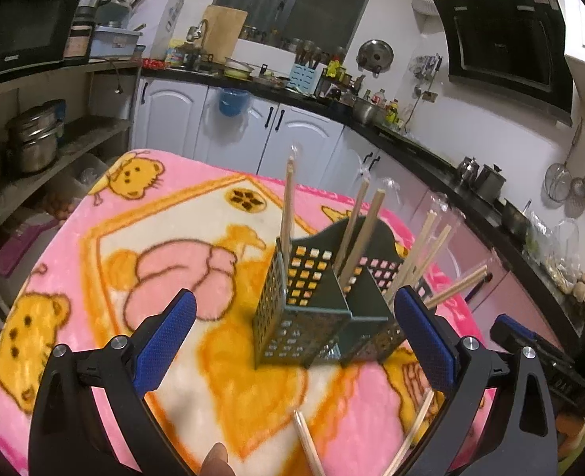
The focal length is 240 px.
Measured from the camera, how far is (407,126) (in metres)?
1.533

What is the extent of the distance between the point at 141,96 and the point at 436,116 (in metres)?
1.847

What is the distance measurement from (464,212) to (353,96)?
53.45 inches

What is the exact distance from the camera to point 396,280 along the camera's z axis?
0.903 feet

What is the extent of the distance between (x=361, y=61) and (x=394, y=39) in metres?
0.392

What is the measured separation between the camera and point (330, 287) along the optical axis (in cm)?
24.1

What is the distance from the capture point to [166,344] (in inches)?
3.11

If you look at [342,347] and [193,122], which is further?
[193,122]

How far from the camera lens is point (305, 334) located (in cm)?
20.9

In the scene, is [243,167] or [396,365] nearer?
[396,365]

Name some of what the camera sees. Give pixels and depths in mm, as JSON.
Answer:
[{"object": "pink blanket-covered desk", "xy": [94, 251], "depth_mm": 257}, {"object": "dark perforated utensil holder", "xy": [320, 311], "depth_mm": 189}]

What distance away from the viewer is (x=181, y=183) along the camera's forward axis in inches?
18.35

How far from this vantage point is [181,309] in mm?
96

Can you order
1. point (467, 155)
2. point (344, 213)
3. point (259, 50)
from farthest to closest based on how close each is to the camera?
1. point (259, 50)
2. point (467, 155)
3. point (344, 213)

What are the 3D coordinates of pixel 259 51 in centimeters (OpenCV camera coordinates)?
(-24.6, -136.1, 140.3)

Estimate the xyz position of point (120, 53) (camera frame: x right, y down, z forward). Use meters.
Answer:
(-0.843, -0.880, 0.695)

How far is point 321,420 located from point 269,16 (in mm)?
2223

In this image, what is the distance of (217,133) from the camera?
1.264m
